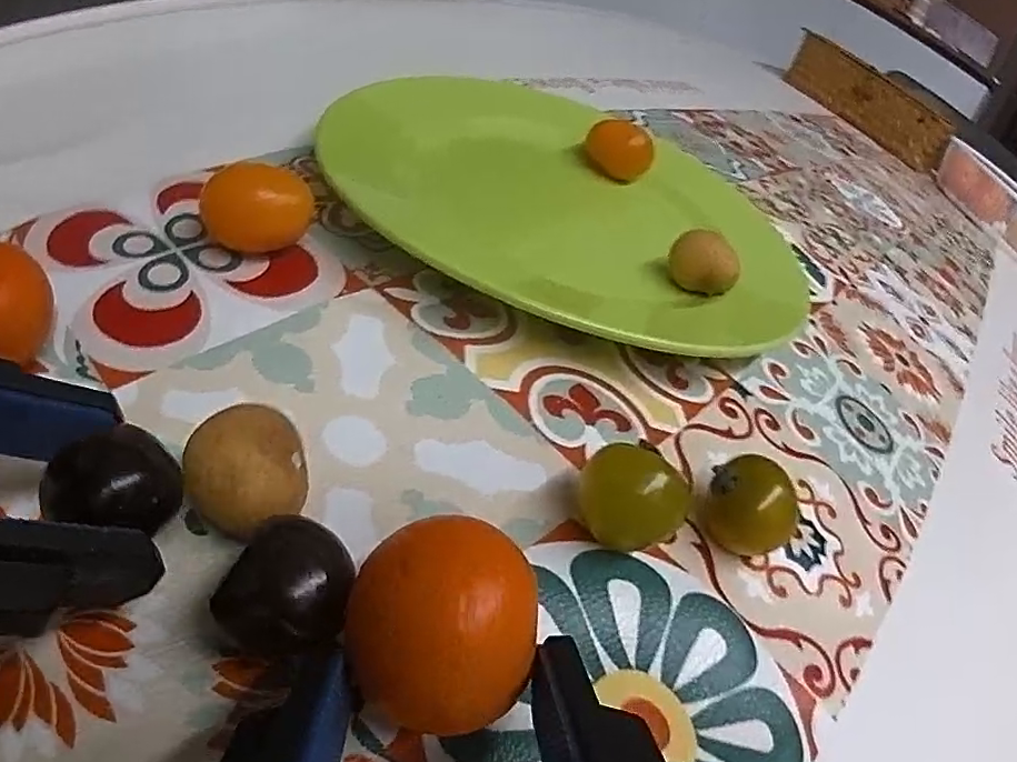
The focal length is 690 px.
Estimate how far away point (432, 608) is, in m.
0.111
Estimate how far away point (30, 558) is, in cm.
9.4
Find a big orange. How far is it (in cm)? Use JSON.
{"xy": [440, 620], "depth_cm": 11.0}
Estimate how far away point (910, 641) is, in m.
0.178
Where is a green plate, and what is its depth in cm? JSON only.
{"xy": [471, 174], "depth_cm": 28.0}
